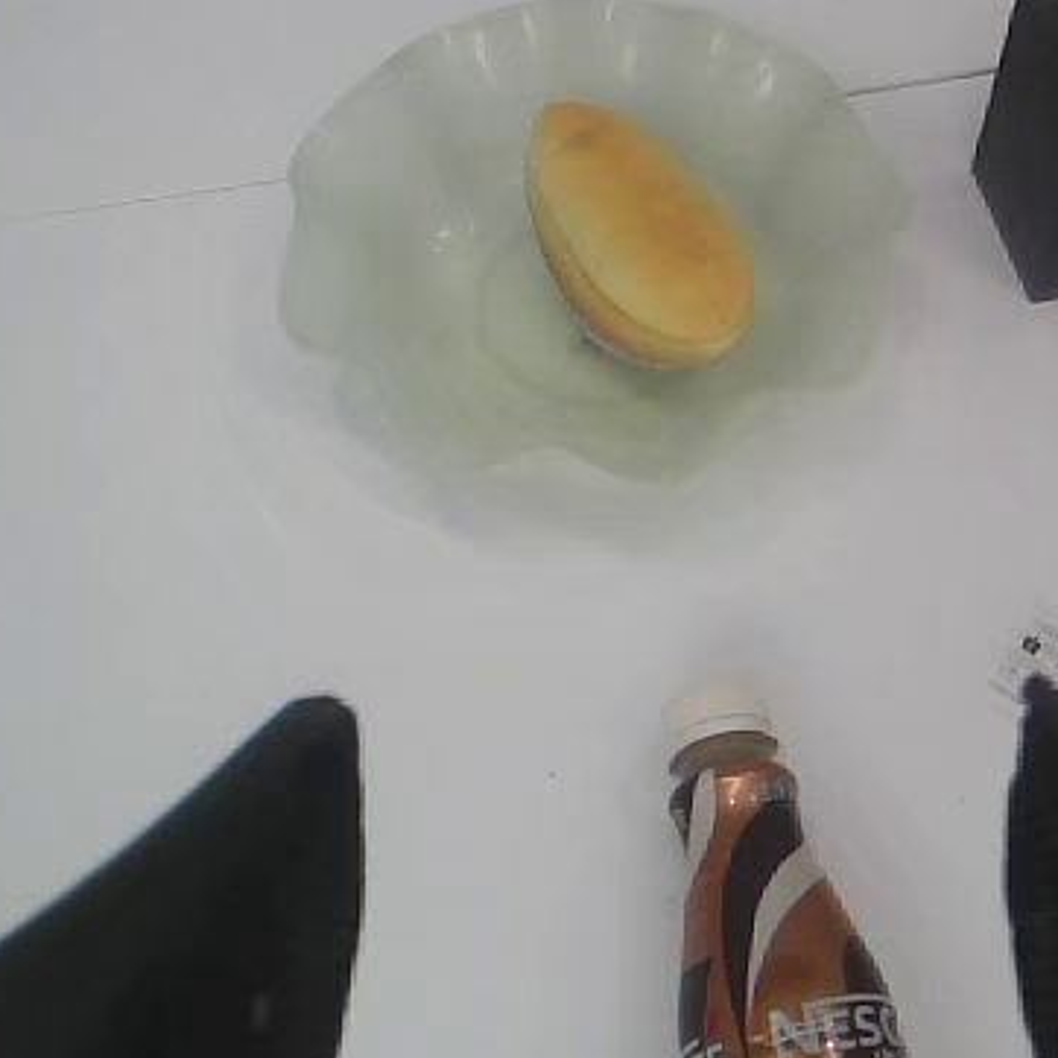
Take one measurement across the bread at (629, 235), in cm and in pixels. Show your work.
Physical size ≈ 6.0 cm
Endpoints: (564, 297), (690, 179)
Size in pixels = √((690 - 564)² + (297 - 179)²) = 173 px
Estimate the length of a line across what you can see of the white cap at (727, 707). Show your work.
Physical size ≈ 2.8 cm
Endpoints: (671, 717), (766, 701)
Size in pixels = √((766 - 671)² + (717 - 701)²) = 96 px
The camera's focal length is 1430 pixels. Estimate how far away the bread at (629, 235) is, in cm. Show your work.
Distance = focal length · physical size / size in pixels = 1430 · 6.0 / 173 = 49.6 cm
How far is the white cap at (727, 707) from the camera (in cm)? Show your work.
Distance = focal length · physical size / size in pixels = 1430 · 2.8 / 96 = 41.7 cm
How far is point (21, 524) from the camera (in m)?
0.493
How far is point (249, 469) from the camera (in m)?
0.506
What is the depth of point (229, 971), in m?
0.088
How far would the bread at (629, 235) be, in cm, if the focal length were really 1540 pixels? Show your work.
Distance = focal length · physical size / size in pixels = 1540 · 6.0 / 173 = 53.4 cm
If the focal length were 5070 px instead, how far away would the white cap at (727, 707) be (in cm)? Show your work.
Distance = focal length · physical size / size in pixels = 5070 · 2.8 / 96 = 147.9 cm
